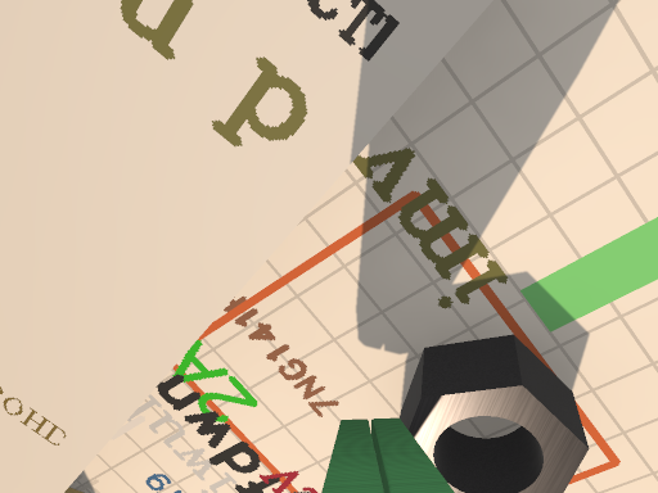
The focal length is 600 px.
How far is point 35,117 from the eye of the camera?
0.084m

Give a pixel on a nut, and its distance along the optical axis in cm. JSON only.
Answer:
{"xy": [497, 392], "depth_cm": 11.0}

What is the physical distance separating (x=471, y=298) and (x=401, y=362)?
2.2cm

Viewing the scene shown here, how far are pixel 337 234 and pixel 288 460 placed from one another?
6.3 cm

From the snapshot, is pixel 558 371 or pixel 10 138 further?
pixel 558 371

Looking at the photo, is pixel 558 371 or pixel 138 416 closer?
pixel 558 371

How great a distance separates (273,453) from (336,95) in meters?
0.103

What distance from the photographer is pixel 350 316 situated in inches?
5.06

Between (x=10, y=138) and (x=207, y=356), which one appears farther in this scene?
(x=207, y=356)

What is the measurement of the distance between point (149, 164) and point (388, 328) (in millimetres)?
64

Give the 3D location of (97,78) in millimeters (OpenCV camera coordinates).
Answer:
(-31, -22, 80)

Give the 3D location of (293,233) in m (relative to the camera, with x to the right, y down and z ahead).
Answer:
(-0.007, -0.003, 0.123)

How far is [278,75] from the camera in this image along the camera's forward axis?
0.249 feet

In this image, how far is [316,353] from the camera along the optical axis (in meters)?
0.134

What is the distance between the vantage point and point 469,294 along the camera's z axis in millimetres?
121

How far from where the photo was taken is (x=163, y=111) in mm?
81

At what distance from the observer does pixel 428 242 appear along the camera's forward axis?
0.118 metres

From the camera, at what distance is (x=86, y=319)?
0.098m
